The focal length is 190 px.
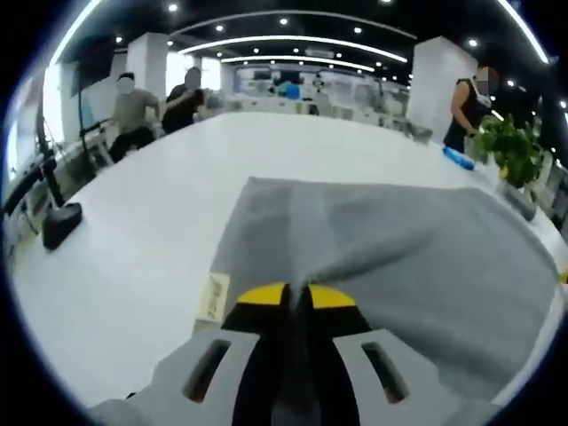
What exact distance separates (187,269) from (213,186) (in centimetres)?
13.9

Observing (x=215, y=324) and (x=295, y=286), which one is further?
(x=295, y=286)

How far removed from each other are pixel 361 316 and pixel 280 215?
13.4cm

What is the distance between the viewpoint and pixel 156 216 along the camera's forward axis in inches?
7.16

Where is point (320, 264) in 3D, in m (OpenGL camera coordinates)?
(0.023, -0.044, -0.144)

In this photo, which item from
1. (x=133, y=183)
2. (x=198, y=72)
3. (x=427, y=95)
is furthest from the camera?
(x=427, y=95)

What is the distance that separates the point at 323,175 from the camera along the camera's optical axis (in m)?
0.291

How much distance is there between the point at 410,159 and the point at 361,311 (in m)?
0.497

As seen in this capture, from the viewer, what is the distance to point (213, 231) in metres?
0.173

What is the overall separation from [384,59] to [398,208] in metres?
5.437

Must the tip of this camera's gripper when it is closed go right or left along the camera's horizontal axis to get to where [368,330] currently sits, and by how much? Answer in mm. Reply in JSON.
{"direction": "right", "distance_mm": 36}

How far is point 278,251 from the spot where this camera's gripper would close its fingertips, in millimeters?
36

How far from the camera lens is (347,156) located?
38.8 centimetres

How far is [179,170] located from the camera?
286 mm

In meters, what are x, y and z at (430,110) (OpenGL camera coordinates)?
(2.422, 1.708, -2.290)

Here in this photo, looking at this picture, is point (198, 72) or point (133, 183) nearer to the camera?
point (133, 183)

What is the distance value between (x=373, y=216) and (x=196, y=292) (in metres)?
0.189

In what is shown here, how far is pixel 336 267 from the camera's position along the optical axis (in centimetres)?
14.2

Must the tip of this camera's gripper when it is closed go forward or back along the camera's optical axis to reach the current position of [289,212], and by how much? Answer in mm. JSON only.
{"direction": "forward", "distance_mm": 72}

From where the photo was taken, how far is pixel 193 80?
140.3 centimetres

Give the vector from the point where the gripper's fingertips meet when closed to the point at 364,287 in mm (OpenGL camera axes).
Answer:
(58, -11, -4)

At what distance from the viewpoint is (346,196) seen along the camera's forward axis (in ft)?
0.761

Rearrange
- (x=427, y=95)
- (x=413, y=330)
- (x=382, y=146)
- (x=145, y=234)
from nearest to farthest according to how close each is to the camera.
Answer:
(x=413, y=330), (x=145, y=234), (x=382, y=146), (x=427, y=95)

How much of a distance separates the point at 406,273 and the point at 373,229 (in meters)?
0.059

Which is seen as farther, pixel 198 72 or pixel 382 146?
pixel 198 72

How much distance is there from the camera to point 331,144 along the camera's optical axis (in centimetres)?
46.0

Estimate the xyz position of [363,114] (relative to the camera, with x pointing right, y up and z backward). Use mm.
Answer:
(980, 1297, -2234)
